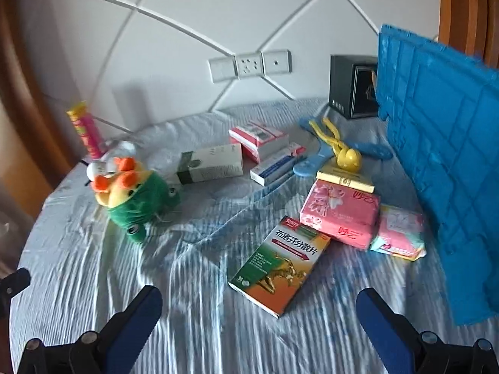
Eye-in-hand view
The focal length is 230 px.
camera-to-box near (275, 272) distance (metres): 0.317
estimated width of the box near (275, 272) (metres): 0.083
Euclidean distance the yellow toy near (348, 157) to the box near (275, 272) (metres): 0.279
